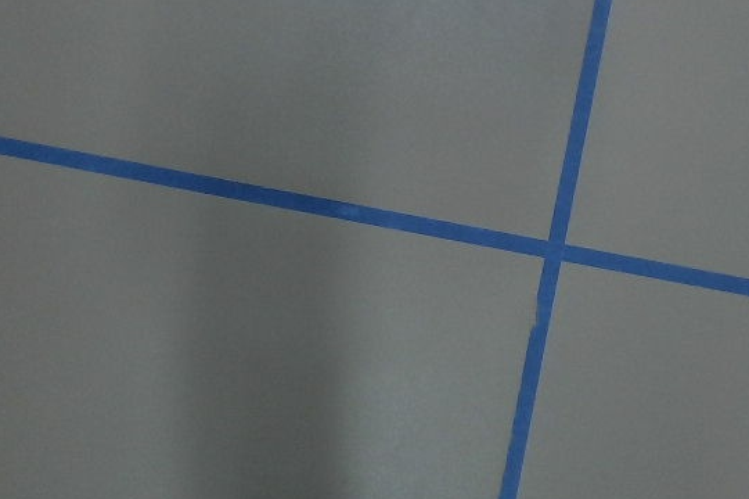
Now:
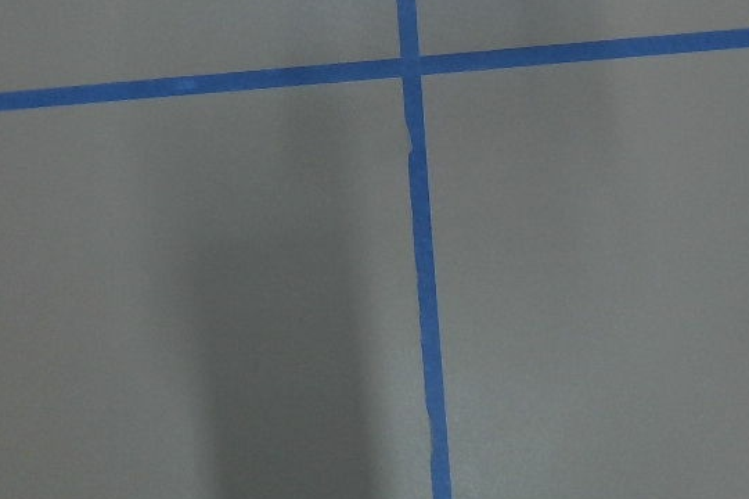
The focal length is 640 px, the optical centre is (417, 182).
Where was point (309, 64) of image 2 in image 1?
[464, 222]
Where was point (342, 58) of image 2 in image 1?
[495, 225]
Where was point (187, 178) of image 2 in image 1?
[326, 294]
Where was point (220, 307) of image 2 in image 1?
[324, 418]
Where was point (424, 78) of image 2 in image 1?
[562, 262]
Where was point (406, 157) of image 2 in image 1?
[527, 327]
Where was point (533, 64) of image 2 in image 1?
[659, 276]
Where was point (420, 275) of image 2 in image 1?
[511, 435]
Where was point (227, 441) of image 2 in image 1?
out of view
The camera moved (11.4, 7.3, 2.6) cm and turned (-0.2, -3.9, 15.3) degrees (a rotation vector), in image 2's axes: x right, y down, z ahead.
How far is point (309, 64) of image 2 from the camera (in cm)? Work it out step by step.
In image 1: (464, 222)
Lens distortion: small
Corrected for the turn = (464, 222) rotated by (0.2, 3.9, -15.3) degrees = (516, 200)
Parallax in x = 516 − 309 = 207 px
Pixels from centre = 516 − 417 = 99 px
Depth = (focal length × move right − pixels from centre × move ahead) / parallax = (640 × 11.4 − 99 × 2.6) / 207 = (7296 − 257.4) / 207 = 7038.6 / 207 = 34.0 cm
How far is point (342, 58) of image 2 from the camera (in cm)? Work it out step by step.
In image 1: (495, 225)
Lens distortion: small
Corrected for the turn = (495, 225) rotated by (0.2, 3.9, -15.3) degrees = (548, 195)
Parallax in x = 548 − 342 = 206 px
Pixels from centre = 548 − 417 = 131 px
Depth = (focal length × move right − pixels from centre × move ahead) / parallax = (640 × 11.4 − 131 × 2.6) / 206 = (7296 − 340.6) / 206 = 6955.4 / 206 = 33.8 cm
